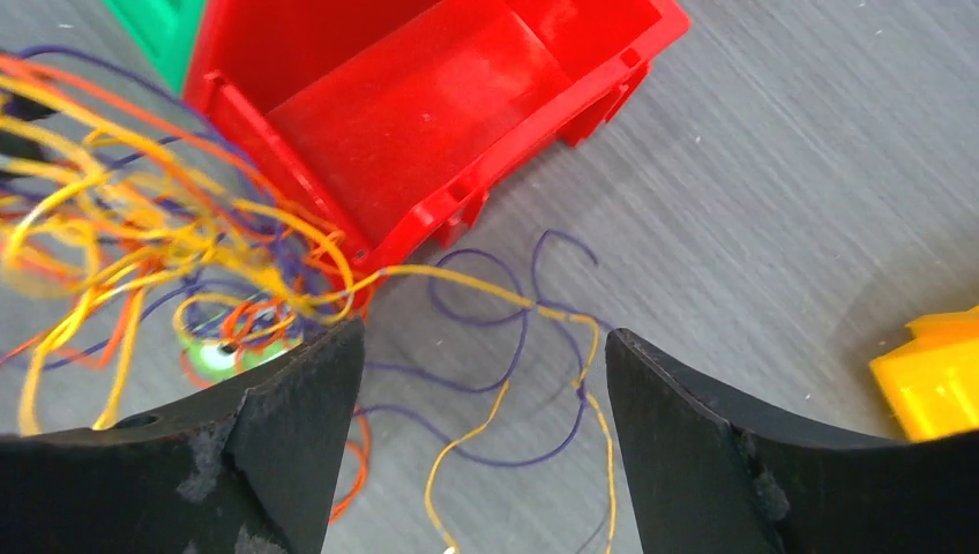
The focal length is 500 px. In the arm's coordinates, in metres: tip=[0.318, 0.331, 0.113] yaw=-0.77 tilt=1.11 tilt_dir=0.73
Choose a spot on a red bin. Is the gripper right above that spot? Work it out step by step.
Red bin: pixel (389, 100)
Going straight down, the gripper lands at: (457, 356)
Error right in the image ≈ -0.038 m
Error up in the image ≈ 0.131 m
Image right, in the arm's axes = (cos(yaw), sin(yaw)) = (cos(-0.77), sin(-0.77)) = (0.718, -0.696)
Image up, in the arm's axes = (-sin(yaw), cos(yaw)) = (0.696, 0.718)
Move = error right × image right + error up × image up = -0.038 × (0.718, -0.696) + 0.131 × (0.696, 0.718) = (0.064, 0.121) m
Goal = tip + move = (0.318, 0.331) + (0.064, 0.121) = (0.382, 0.452) m
Distance to move = √(0.064² + 0.121²) = 0.137 m
Lined up (within 0.02 m)? 0.137 ≥ 0.02, so no
